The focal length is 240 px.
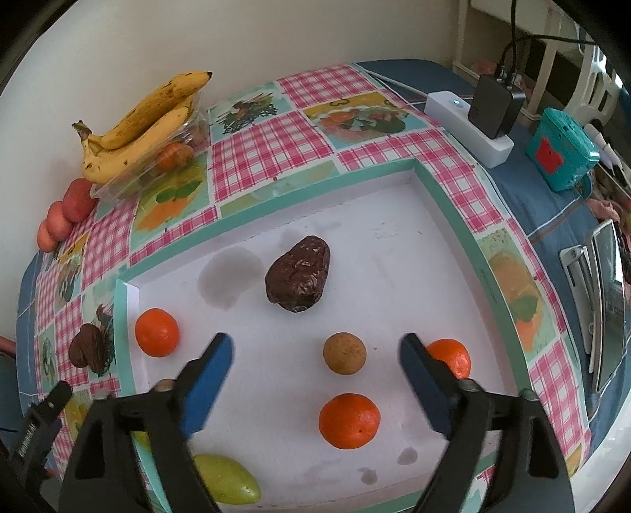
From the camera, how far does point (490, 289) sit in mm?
134

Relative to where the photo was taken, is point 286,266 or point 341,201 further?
point 341,201

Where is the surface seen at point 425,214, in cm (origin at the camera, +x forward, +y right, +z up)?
(18.2, 9.2, 4.7)

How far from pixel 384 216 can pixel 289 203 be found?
76mm

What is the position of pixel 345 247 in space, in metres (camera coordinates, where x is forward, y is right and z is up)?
(0.182, 0.024, 0.018)

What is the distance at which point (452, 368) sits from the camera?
0.113 m

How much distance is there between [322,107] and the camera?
0.262 metres

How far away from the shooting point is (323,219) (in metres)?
0.193

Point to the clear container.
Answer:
(158, 165)

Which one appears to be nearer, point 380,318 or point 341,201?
point 380,318

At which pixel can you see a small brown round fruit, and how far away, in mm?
[343, 352], 136 mm

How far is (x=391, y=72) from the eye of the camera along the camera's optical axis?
0.288 m

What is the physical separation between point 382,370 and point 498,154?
0.801ft

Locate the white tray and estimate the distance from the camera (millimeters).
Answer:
(433,244), 172 millimeters

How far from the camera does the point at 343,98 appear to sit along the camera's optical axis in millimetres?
267

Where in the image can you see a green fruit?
[228,478]

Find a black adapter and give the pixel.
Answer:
(480, 118)

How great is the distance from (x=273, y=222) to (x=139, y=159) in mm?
195

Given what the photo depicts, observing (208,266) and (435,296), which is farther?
(208,266)

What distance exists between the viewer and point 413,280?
165mm

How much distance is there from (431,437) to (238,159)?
308 mm

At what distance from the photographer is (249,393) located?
0.505 ft

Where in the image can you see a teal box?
(561, 149)
